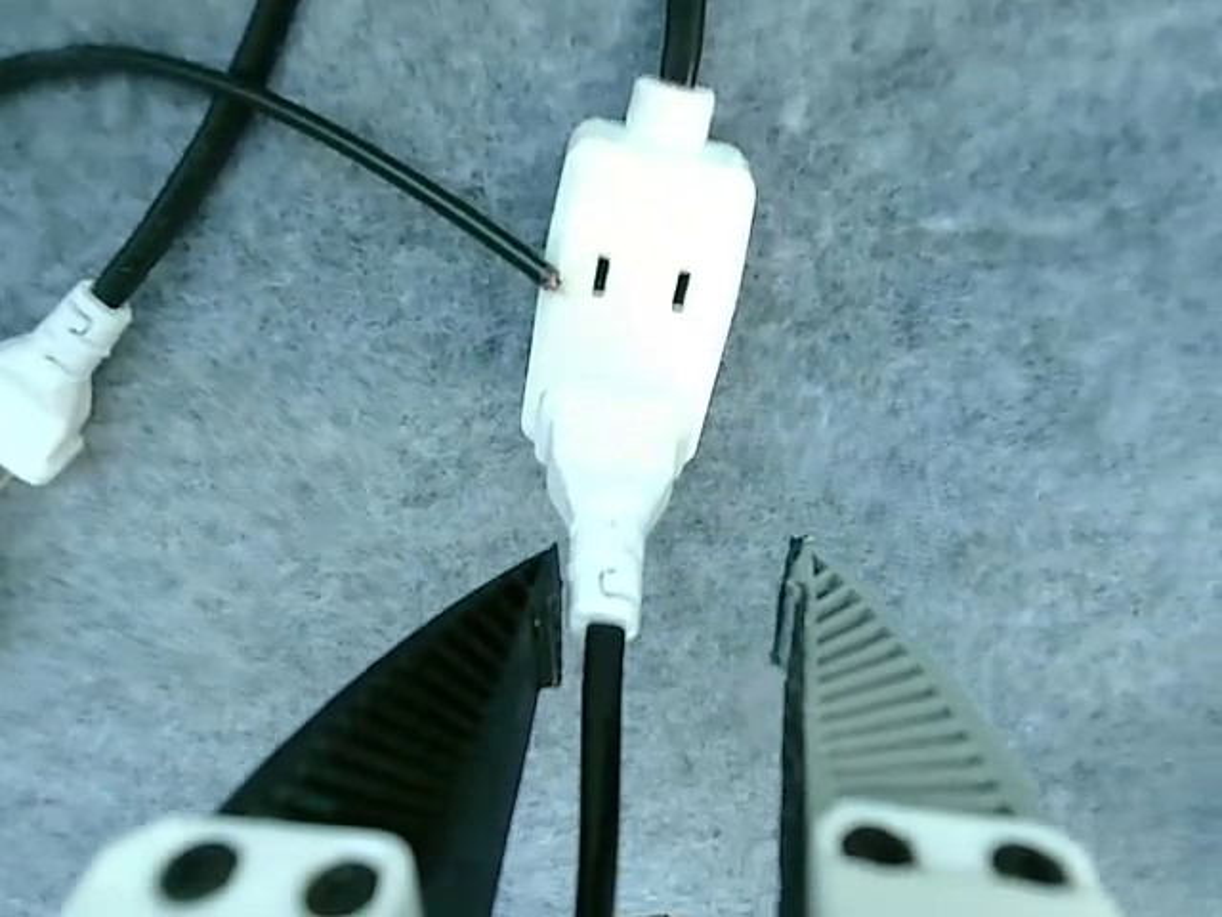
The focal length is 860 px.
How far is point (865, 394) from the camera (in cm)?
15.9
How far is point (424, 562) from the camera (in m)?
0.184
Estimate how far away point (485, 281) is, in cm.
15.0
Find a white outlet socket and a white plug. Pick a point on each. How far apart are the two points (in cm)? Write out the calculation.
White outlet socket: pixel (640, 287), depth ≈ 12.4 cm
White plug: pixel (608, 543), depth ≈ 12.2 cm
Offset in the image plane ≈ 3.7 cm
Depth offset = 12.4 − 12.2 = 0.2 cm
Total distance = √(offset in the image plane² + depth offset²) = √(3.7² + 0.2²) = 3.7 cm
